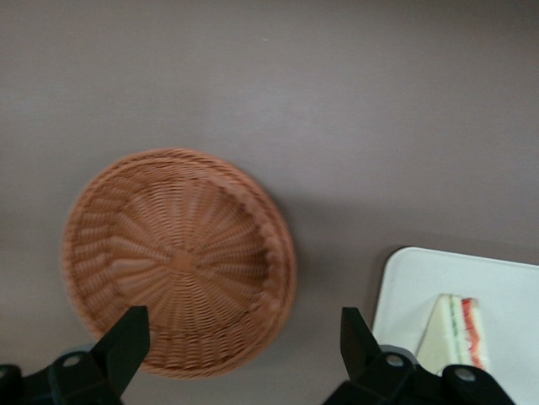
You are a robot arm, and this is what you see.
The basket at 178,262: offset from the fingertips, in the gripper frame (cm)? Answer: left: 11 cm, down: 7 cm and forward: 27 cm
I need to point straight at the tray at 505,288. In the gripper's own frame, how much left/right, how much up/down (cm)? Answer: right: 32 cm and down: 10 cm
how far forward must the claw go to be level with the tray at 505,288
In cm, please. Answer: 25 cm
